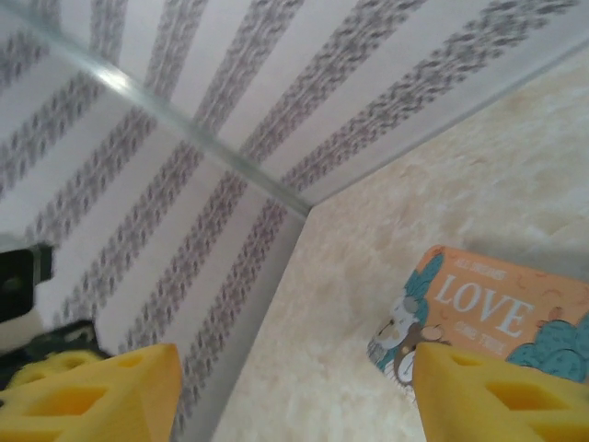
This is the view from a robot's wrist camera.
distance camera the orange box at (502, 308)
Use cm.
25.5
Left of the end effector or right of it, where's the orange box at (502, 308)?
right
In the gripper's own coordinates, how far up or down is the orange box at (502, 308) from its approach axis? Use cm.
9.2 down
